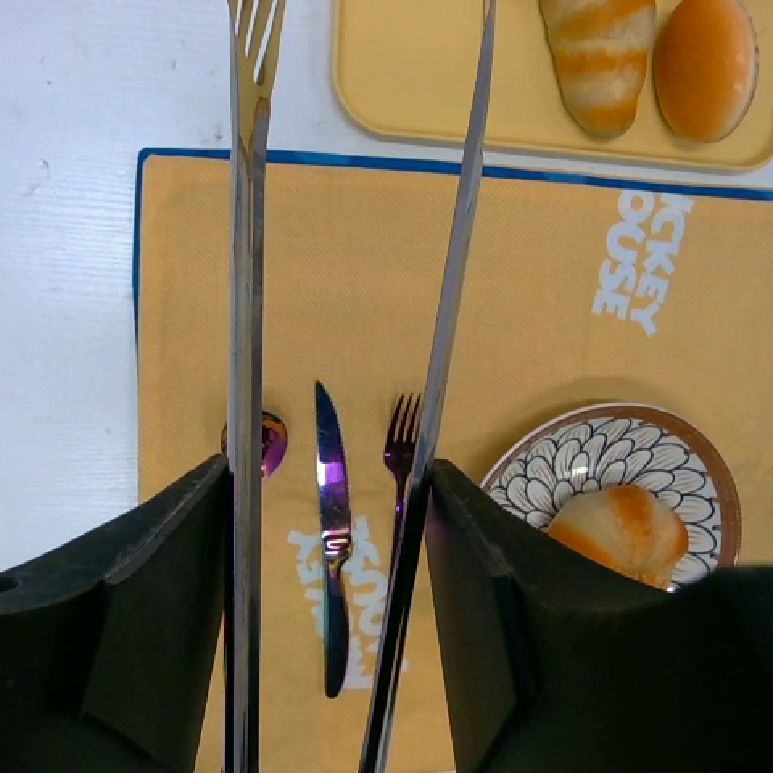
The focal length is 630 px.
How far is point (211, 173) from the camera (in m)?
0.360
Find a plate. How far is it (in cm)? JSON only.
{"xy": [611, 443], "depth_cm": 42.4}
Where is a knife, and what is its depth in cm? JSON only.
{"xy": [332, 471], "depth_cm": 40.2}
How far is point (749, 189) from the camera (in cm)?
42.4
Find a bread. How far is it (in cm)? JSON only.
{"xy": [599, 39], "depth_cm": 35.6}
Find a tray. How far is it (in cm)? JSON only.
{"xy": [403, 55], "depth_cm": 36.8}
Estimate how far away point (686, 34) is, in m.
0.367
